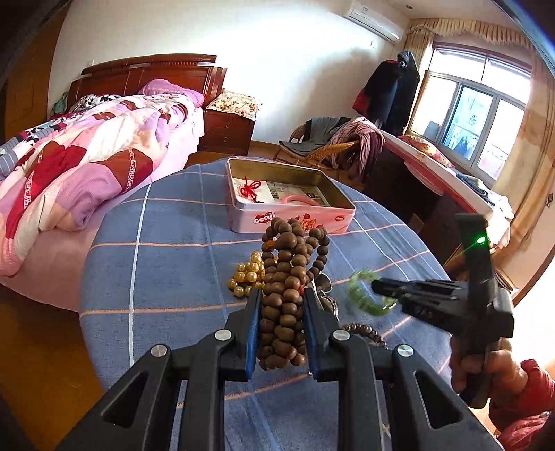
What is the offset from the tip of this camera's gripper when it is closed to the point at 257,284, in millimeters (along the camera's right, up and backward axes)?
(-22, -11, -79)

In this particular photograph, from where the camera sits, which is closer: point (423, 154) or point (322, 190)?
point (322, 190)

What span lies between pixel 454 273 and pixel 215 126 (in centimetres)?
242.8

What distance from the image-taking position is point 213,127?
1.859m

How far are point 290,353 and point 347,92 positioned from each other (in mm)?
2965

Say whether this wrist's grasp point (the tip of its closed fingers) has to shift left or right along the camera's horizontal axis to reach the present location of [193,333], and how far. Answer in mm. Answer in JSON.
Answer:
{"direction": "left", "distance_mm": 74}

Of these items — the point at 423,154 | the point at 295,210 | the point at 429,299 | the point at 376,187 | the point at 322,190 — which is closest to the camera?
the point at 429,299

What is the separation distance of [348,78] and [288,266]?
9.605 ft

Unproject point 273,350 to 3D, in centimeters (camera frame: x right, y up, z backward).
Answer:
(-0.3, -5.4, -9.3)

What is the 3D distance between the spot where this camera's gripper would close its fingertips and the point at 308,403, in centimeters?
10.3

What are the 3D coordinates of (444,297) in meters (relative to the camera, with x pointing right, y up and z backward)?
(0.156, -0.055, -0.153)

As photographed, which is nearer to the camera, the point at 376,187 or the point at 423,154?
the point at 423,154

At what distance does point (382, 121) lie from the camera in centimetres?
181.0

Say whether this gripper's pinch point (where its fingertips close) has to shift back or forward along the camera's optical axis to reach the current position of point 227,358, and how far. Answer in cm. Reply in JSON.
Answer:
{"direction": "back", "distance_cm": 6.5}

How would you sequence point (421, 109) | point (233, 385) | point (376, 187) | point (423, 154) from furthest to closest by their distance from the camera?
point (421, 109) > point (376, 187) > point (423, 154) > point (233, 385)

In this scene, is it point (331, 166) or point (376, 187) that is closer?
point (331, 166)

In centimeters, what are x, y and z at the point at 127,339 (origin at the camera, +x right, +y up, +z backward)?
(-12.7, -8.4, -13.0)

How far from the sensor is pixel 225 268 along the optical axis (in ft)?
0.761

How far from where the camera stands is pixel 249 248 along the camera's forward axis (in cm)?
26.8

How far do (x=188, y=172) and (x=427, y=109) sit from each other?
10.190 ft

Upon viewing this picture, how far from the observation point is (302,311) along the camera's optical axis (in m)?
0.099

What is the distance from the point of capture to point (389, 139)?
1.360m

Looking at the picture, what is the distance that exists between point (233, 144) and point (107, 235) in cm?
209.6

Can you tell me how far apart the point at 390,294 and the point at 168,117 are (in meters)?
1.197

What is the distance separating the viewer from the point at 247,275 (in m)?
0.212

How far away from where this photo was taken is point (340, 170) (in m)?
1.359

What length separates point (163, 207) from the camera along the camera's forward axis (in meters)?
0.268
